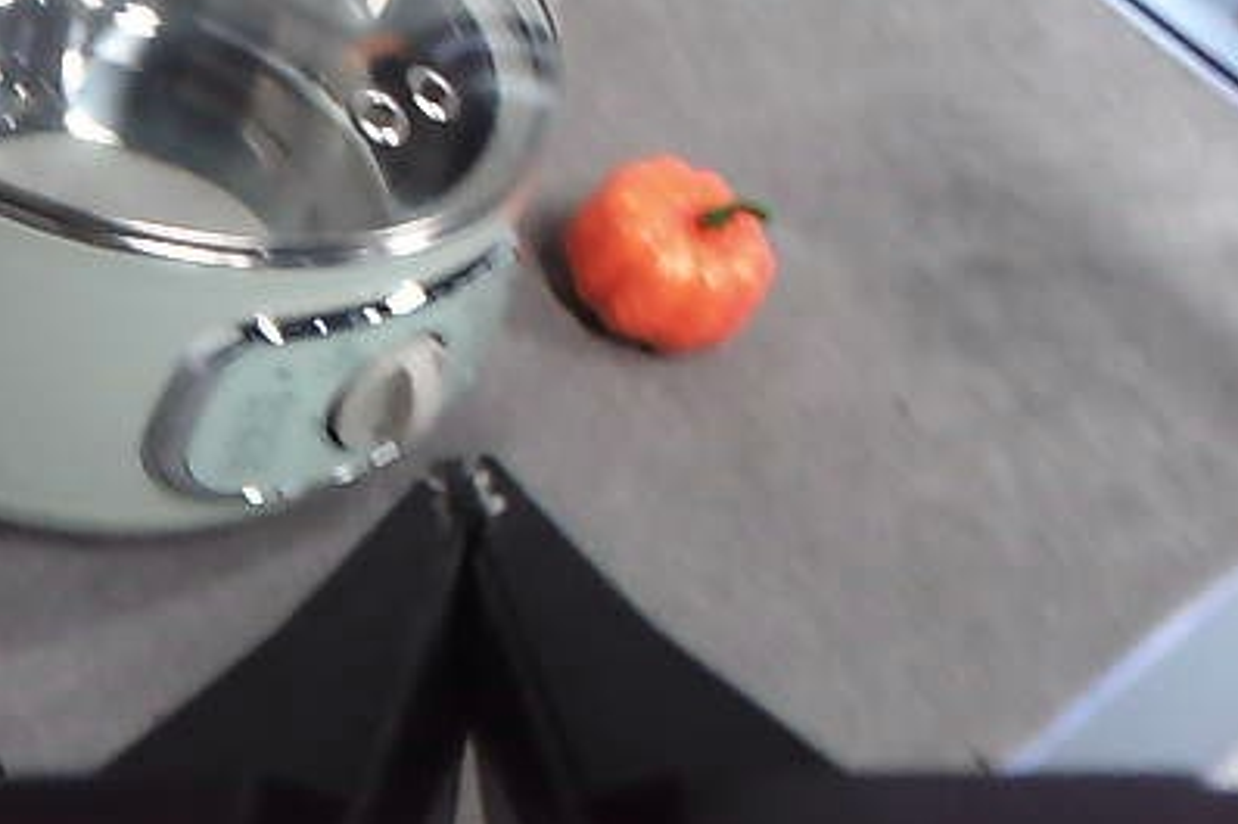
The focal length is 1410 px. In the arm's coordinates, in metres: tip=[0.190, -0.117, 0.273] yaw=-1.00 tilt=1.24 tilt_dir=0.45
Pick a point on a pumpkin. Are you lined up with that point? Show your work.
Pumpkin: pixel (676, 259)
Spot straight below the gripper: below the picture
Offset right in the picture ~ 0.162 m
Offset up in the picture ~ 0.319 m
Picture right, in the arm's axes = (cos(yaw), sin(yaw)) = (cos(-1.00), sin(-1.00)) = (0.540, -0.841)
Picture up, in the arm's axes = (-sin(yaw), cos(yaw)) = (0.841, 0.540)
Move = offset right * picture right + offset up * picture up = 0.162 * (0.540, -0.841) + 0.319 * (0.841, 0.540) = (0.356, 0.036) m
Goal = tip + move = (0.190, -0.117) + (0.356, 0.036) = (0.546, -0.081) m
Distance to move = sqrt(0.356**2 + 0.036**2) = 0.358 m
Lined up (within 0.02 m)? 0.358 >= 0.02, so no
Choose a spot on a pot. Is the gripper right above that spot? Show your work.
Pot: pixel (10, 315)
Spot straight below the gripper: below the picture
Offset right in the picture ~ -0.060 m
Offset up in the picture ~ 0.158 m
Picture right, in the arm's axes = (cos(yaw), sin(yaw)) = (cos(-1.00), sin(-1.00)) = (0.540, -0.841)
Picture up, in the arm's axes = (-sin(yaw), cos(yaw)) = (0.841, 0.540)
Move = offset right * picture right + offset up * picture up = -0.060 * (0.540, -0.841) + 0.158 * (0.841, 0.540) = (0.100, 0.136) m
Goal = tip + move = (0.190, -0.117) + (0.100, 0.136) = (0.290, 0.019) m
Distance to move = sqrt(0.100**2 + 0.136**2) = 0.169 m
Lined up (within 0.02 m)? 0.169 >= 0.02, so no
